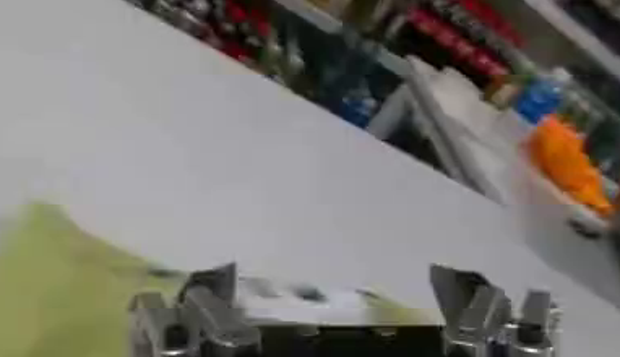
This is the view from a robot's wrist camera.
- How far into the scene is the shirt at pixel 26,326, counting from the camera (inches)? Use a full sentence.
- Seen from the camera, the shirt at pixel 26,326 lies at a depth of 10.1in.
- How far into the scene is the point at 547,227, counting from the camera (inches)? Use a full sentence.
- Seen from the camera, the point at 547,227 lies at a depth of 36.7in.
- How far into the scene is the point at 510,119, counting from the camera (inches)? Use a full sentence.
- Seen from the camera, the point at 510,119 lies at a depth of 42.1in.
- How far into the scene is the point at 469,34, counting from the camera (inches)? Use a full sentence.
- Seen from the camera, the point at 469,34 lies at a depth of 59.6in.
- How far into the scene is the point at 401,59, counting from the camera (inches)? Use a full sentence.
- Seen from the camera, the point at 401,59 lies at a depth of 55.8in.
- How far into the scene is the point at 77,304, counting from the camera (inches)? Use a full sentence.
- Seen from the camera, the point at 77,304 lies at a depth of 11.1in.
